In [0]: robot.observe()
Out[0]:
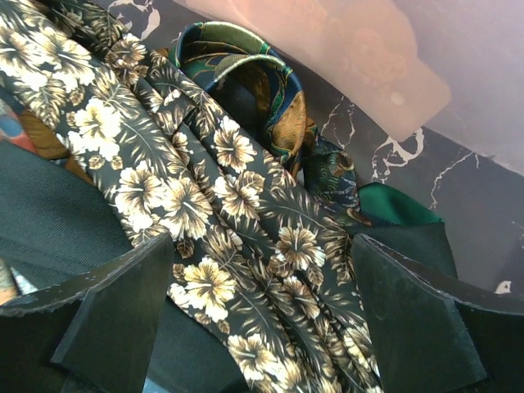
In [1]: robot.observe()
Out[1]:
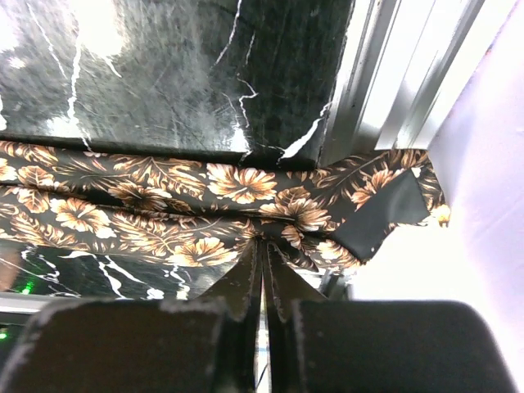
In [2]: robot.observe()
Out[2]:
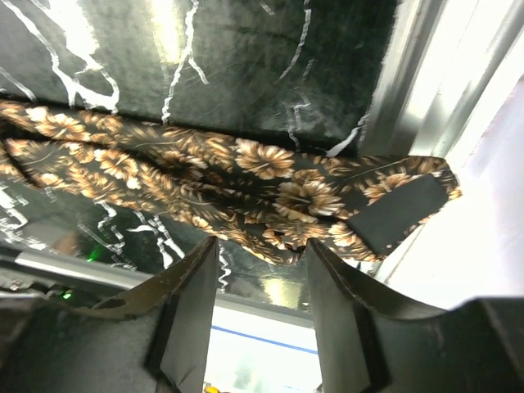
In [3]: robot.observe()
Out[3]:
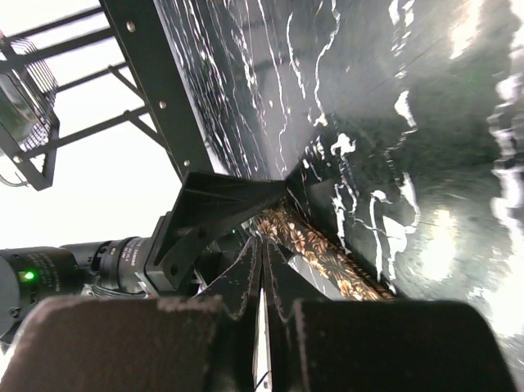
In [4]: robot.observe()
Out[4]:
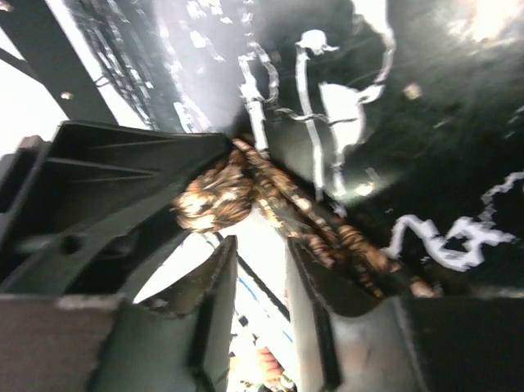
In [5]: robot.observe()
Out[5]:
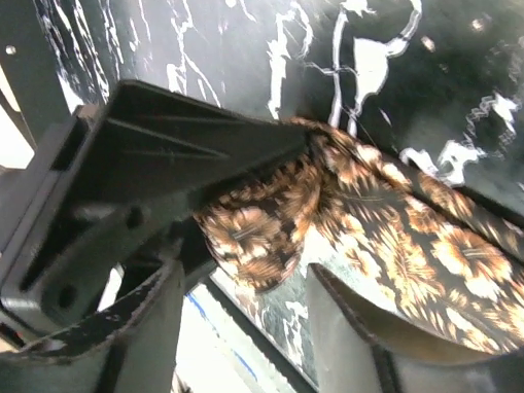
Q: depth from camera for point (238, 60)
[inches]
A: That's 7.9 inches.
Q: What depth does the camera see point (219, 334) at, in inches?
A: Looks like 17.9 inches.
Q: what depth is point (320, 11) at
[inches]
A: Roughly 5.8 inches from the viewpoint.
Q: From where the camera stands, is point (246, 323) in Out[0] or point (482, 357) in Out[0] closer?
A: That would be point (482, 357) in Out[0].
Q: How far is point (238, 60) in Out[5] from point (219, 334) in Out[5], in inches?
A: About 13.5 inches, straight-line.
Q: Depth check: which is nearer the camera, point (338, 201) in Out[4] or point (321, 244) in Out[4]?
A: Point (338, 201) in Out[4] is in front.
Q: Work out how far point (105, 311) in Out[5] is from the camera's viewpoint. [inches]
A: Roughly 3.7 inches from the viewpoint.
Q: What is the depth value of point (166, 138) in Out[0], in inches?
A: 6.2 inches or so.
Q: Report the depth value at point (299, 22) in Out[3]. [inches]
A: I'd estimate 5.6 inches.
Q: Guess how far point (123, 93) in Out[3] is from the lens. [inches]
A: 28.2 inches from the camera.
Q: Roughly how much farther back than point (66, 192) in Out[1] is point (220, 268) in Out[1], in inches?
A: Roughly 2.2 inches farther from the camera.
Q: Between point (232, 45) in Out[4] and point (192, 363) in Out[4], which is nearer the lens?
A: The nearer one is point (192, 363) in Out[4].
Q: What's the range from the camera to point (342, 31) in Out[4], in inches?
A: I'd say 2.7 inches.
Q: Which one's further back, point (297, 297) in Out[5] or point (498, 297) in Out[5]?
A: It would be point (297, 297) in Out[5].
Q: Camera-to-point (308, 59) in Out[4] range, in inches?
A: 3.3 inches, roughly.
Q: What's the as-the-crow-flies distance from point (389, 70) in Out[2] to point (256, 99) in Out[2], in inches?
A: About 1.8 inches.
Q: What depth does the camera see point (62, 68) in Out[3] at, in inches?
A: The depth is 24.8 inches.
